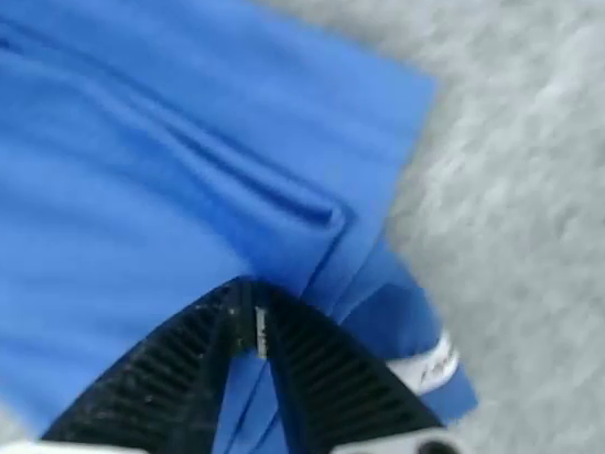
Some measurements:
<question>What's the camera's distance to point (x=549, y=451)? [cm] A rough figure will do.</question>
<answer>16 centimetres</answer>
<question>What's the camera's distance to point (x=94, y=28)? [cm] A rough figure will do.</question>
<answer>10 centimetres</answer>
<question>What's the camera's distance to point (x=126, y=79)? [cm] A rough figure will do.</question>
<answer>10 centimetres</answer>
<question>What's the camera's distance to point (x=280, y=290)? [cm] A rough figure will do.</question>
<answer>12 centimetres</answer>
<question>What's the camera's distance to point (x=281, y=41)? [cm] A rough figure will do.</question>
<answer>10 centimetres</answer>
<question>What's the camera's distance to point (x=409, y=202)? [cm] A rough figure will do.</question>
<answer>12 centimetres</answer>
